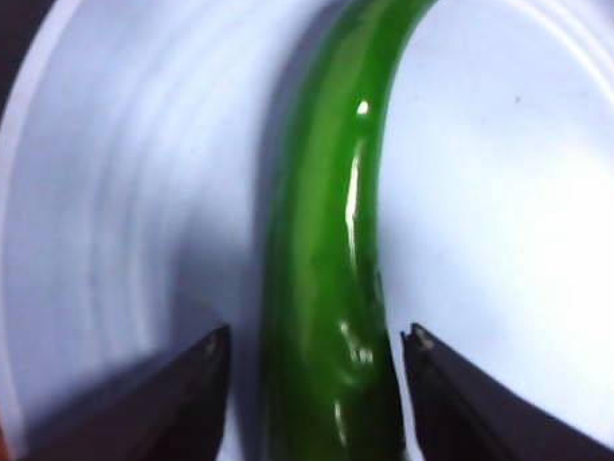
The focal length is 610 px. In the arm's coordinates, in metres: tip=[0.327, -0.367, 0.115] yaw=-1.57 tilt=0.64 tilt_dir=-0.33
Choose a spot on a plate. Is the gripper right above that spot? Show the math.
Plate: at (560, 194)
Going straight down, the gripper lands at: (318, 346)
Offset right in the image ~ 0.079 m
Offset up in the image ~ 0.046 m
Image right, in the arm's axes = (cos(yaw), sin(yaw)) = (cos(-1.57), sin(-1.57)) = (0.001, -1.000)
Image up, in the arm's axes = (-sin(yaw), cos(yaw)) = (1.000, 0.001)
Move = offset right * image right + offset up * image up = 0.079 * (0.001, -1.000) + 0.046 * (1.000, 0.001) = (0.046, -0.079) m
New position = tip + move = (0.327, -0.367) + (0.046, -0.079) = (0.373, -0.446) m
Length of the move = sqrt(0.046**2 + (-0.079)**2) = 0.091 m
Lined up (within 0.02 m)? 0.091 >= 0.02, so no
